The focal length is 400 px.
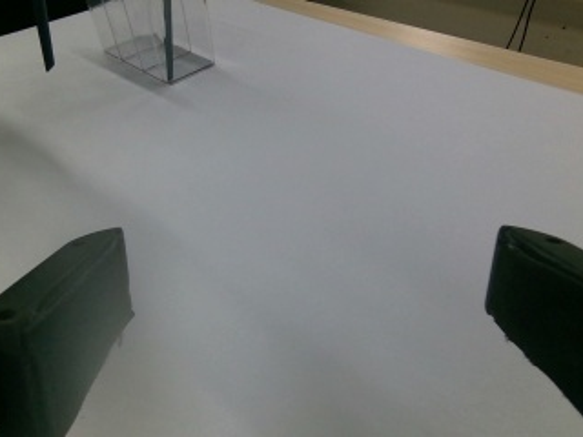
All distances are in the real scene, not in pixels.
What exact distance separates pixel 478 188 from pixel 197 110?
21.9cm

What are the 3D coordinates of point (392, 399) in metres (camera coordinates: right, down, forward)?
(0.041, 0.074, 0.162)

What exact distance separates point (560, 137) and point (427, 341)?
200mm

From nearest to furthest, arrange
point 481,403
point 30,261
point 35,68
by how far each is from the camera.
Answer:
point 481,403, point 30,261, point 35,68

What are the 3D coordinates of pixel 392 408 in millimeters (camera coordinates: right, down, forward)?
(40, 76, 159)

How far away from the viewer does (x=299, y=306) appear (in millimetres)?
193

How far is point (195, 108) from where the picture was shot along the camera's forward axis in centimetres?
32.7

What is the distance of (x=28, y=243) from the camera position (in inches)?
8.83

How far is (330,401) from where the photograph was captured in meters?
0.16

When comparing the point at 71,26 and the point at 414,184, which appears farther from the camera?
the point at 71,26

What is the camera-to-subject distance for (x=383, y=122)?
0.30 m

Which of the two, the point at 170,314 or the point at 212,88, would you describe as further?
the point at 212,88

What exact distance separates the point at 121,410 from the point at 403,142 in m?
0.24

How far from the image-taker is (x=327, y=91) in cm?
33.8

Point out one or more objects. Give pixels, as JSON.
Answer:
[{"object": "clear box", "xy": [153, 40]}]

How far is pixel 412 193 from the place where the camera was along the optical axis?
0.25m

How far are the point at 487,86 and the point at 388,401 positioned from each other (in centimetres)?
28.5

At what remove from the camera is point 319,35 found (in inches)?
16.76
